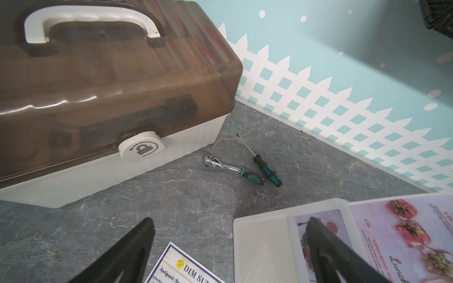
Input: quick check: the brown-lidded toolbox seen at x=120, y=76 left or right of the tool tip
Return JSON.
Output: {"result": "left"}
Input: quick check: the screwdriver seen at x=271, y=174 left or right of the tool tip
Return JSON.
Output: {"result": "right"}
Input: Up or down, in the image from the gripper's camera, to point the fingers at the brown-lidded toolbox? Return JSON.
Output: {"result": "up"}
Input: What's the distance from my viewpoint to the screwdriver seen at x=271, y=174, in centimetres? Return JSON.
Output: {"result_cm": 37.6}
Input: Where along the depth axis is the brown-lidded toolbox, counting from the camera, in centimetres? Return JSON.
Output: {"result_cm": 15.6}
